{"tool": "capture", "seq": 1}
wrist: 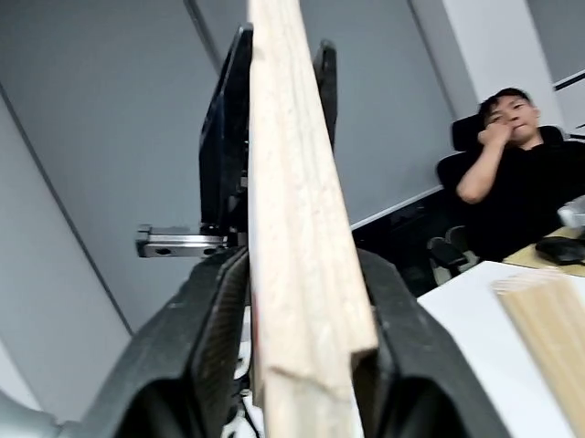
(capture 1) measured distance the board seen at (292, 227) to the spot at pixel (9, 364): 111.7 cm
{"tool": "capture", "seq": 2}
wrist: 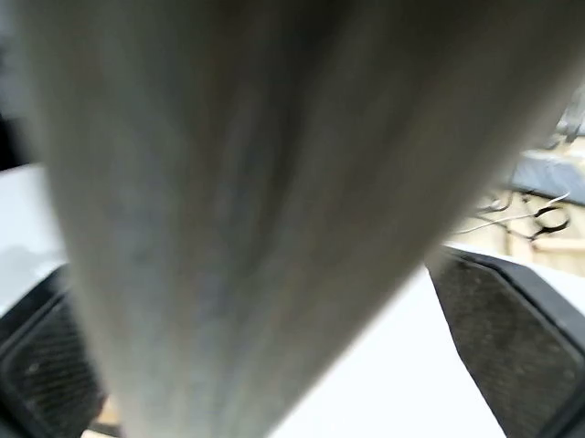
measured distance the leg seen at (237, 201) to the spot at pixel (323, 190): 1.3 cm
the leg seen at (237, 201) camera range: 4.2 cm
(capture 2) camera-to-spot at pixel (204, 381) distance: 6.1 cm
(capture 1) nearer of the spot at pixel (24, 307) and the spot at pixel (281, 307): the spot at pixel (281, 307)
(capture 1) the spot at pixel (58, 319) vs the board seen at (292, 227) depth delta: 92.9 cm
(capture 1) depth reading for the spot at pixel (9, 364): 76.4 cm
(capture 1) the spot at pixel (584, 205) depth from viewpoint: 58.1 cm
